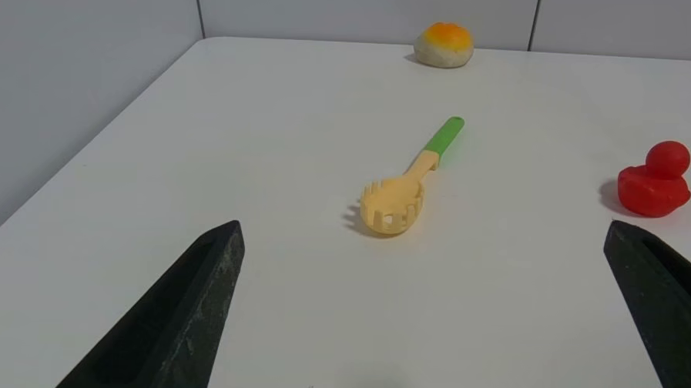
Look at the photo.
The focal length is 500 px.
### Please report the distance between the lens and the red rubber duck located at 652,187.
32.5 cm.

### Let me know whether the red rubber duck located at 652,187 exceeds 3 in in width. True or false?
False.

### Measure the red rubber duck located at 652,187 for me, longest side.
5.0 cm.

